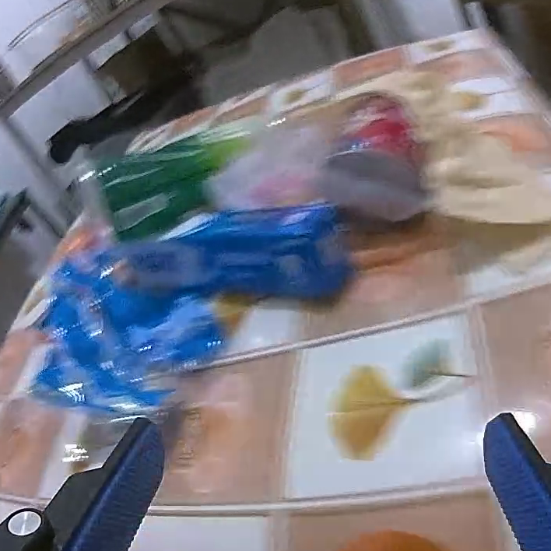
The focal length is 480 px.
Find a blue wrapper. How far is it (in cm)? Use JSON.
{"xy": [275, 251], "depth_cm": 28.6}
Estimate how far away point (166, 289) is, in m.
0.353
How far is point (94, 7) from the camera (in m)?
1.020
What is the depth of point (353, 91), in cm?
52.2
